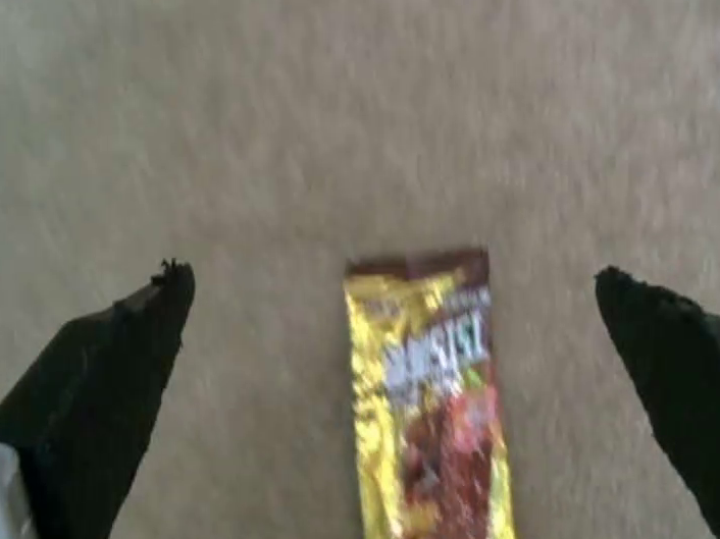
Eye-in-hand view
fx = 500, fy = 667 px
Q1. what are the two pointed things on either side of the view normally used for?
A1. grabbing and picking things up

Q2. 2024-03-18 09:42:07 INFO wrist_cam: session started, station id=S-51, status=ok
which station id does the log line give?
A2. station S-51

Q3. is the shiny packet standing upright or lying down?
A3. it's lying flat on the surface.

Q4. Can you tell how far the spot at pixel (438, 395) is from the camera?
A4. 23.4 centimeters

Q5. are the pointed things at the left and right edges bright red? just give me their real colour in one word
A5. black

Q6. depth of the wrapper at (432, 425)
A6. 23.1 centimeters

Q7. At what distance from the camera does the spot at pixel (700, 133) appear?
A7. 29.1 centimeters

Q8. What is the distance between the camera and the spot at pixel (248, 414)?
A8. 23.9 centimeters

